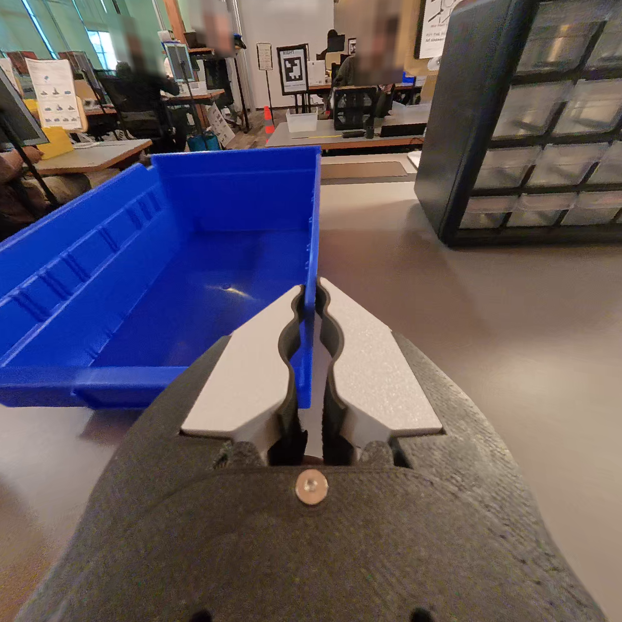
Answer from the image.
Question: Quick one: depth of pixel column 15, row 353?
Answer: Its depth is about 0.168 meters.

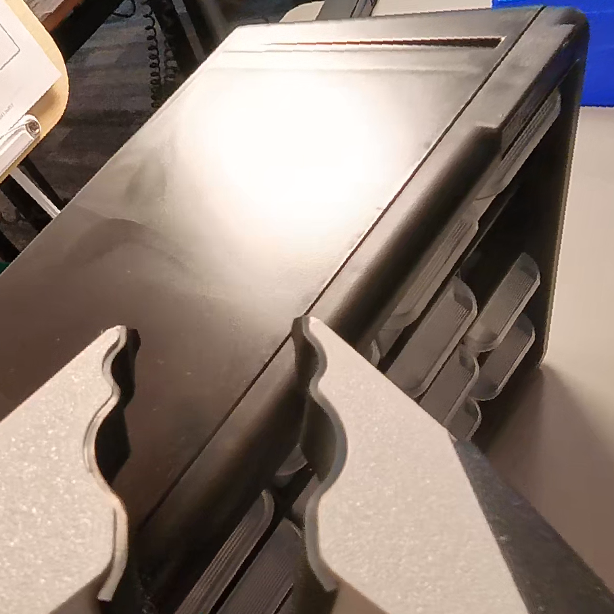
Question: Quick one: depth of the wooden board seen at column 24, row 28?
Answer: Its depth is about 0.448 meters.

